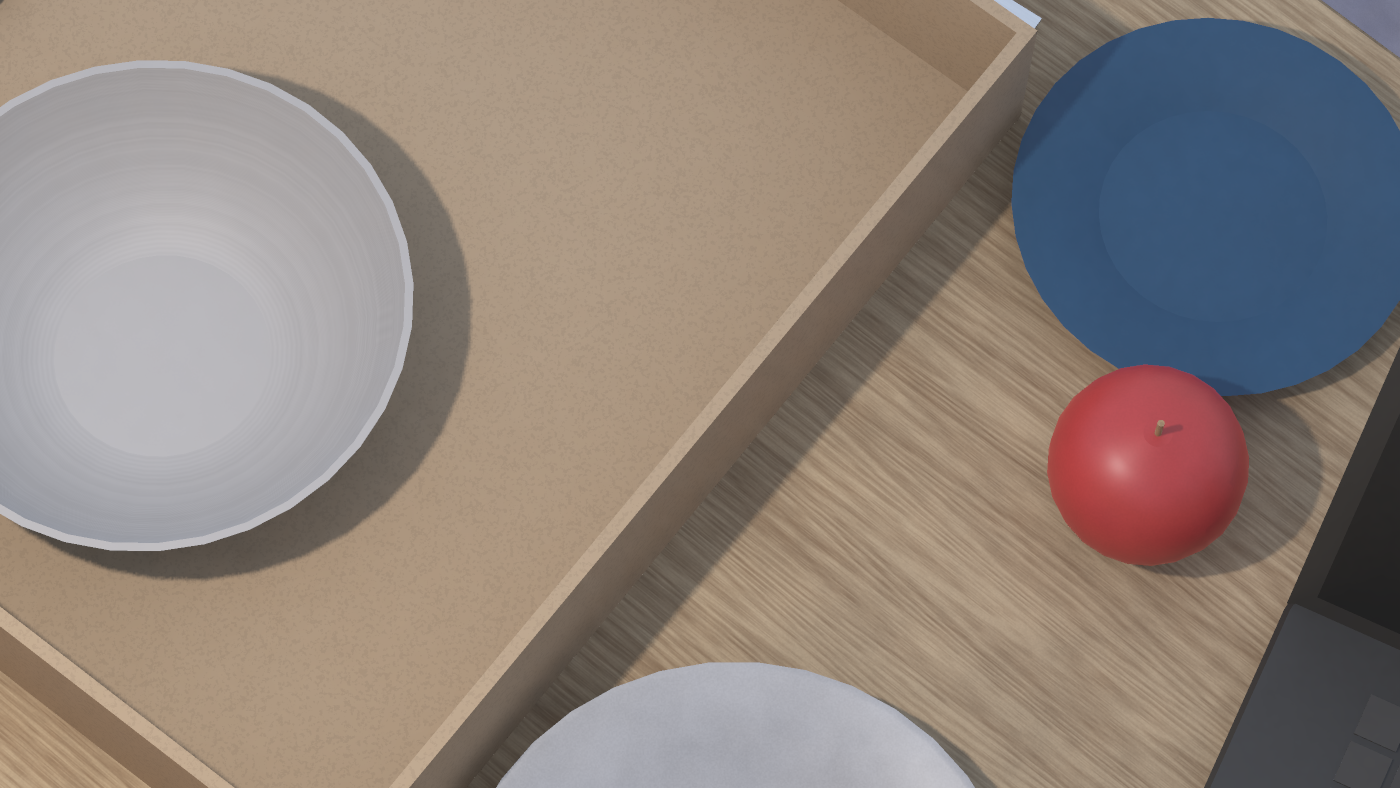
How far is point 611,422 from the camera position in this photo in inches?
66.48

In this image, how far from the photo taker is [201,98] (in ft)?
5.522

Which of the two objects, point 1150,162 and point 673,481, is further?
point 1150,162

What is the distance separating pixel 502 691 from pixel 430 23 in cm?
28.6

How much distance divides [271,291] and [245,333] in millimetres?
18

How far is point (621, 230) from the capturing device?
1.715 m

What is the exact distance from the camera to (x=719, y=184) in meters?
1.723

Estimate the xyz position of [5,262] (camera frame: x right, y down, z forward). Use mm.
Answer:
(-253, -48, 1689)

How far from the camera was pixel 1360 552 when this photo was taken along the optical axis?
162.3 cm

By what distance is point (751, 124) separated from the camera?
5.681 feet

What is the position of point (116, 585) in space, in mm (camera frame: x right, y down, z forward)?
(-209, 69, 1663)

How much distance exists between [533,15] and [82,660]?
300 millimetres

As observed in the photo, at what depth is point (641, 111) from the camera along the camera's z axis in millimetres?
1733

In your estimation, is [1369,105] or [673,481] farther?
[1369,105]

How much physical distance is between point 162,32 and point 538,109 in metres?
0.145

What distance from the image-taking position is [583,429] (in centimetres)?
168.7
